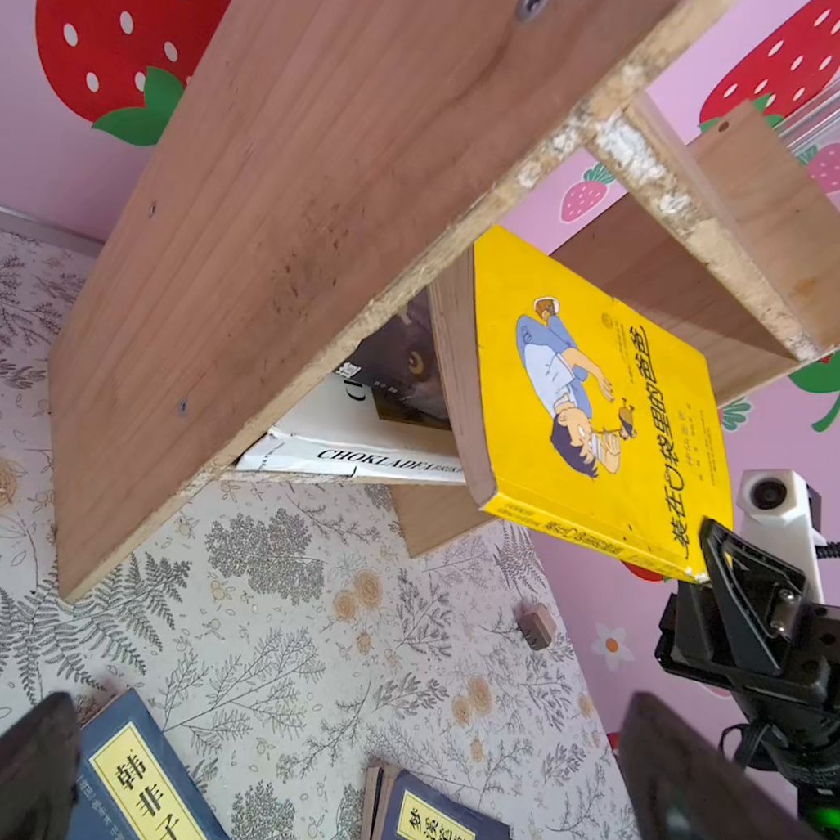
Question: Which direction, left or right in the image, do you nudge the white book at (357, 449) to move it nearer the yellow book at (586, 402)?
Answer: right

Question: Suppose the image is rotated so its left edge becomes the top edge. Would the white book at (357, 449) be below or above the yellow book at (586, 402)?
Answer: above

